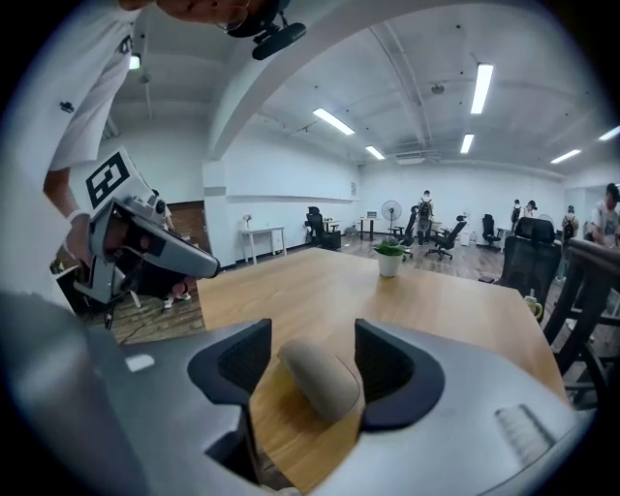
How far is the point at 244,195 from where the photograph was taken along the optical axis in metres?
2.708

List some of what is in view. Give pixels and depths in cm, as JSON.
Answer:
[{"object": "case", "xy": [320, 379], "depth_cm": 15.5}]

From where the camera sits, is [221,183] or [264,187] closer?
[221,183]

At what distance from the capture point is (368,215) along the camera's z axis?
4.490 metres

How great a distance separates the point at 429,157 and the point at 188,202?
649.6cm

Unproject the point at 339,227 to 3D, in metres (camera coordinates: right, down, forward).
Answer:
(1.055, -0.750, 5.104)

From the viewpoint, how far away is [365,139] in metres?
3.630

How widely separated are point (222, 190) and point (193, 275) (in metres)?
2.765

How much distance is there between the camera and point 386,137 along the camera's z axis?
3436mm

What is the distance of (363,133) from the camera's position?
3322 millimetres

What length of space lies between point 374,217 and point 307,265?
4319 millimetres

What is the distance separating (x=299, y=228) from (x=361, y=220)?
219.4cm

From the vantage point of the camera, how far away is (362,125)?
9.694ft

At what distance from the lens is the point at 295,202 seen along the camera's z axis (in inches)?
145.11

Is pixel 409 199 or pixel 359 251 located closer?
pixel 359 251

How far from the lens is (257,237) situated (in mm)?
3135

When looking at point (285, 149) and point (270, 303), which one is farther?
point (285, 149)

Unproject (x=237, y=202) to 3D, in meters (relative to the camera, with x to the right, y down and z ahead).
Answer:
(-1.445, -0.911, 2.699)
